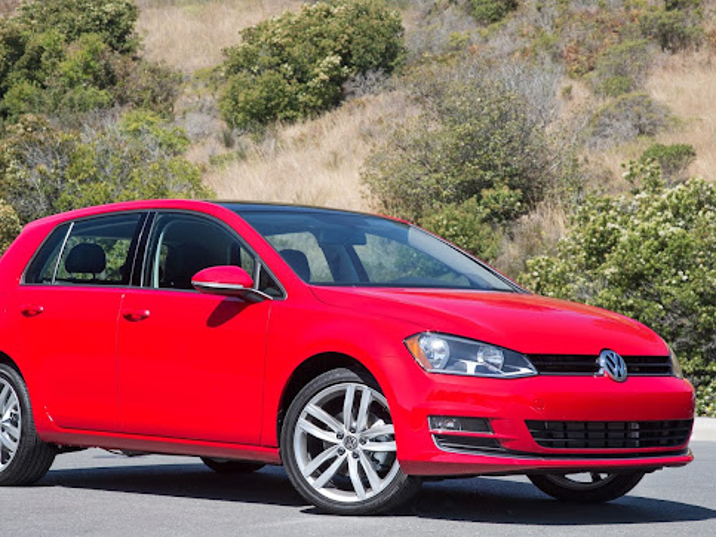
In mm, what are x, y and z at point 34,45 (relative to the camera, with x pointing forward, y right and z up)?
(48916, -11567, 7987)

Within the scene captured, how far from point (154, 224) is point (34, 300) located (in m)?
1.01

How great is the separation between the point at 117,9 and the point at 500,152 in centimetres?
2902

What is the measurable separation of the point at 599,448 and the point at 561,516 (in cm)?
73

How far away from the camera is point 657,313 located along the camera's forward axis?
1740 centimetres

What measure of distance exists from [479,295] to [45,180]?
26.6 m

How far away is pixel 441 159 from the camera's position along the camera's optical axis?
28531 millimetres

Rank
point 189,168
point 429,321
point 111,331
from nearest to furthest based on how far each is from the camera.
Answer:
point 429,321 → point 111,331 → point 189,168

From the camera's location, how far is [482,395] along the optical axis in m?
6.59

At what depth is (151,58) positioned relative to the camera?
54.5 metres

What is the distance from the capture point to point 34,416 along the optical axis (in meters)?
8.44

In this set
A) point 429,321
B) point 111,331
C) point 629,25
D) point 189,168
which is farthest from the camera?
point 629,25

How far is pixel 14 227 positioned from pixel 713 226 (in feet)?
56.9

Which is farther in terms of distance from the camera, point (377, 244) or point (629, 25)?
point (629, 25)

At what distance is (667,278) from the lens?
1748 centimetres

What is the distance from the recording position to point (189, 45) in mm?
56365

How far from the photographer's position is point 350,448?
695 centimetres

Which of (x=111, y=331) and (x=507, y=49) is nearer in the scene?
(x=111, y=331)

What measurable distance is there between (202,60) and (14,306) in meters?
47.0

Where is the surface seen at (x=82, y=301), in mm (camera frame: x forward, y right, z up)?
(8301, -1674, -202)

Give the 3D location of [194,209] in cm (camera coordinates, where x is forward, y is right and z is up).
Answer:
(810, -96, 35)

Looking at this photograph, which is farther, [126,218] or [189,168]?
[189,168]

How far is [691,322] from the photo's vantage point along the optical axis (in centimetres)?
1755
